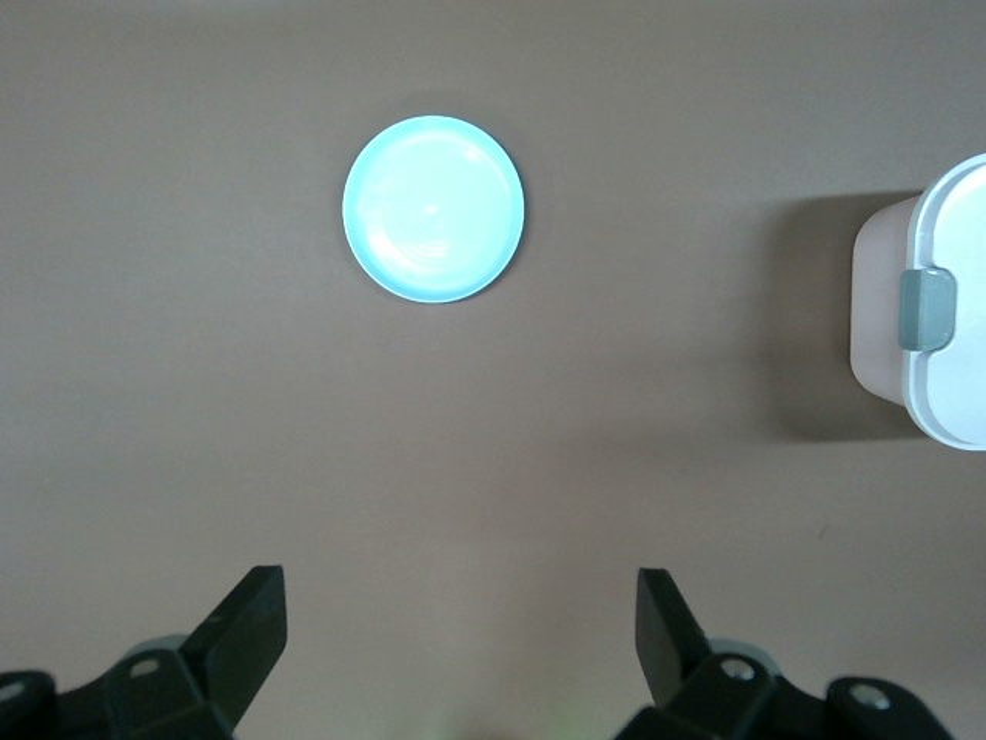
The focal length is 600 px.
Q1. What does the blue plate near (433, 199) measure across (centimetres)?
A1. 18 centimetres.

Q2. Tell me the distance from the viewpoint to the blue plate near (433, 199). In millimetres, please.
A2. 615 millimetres.

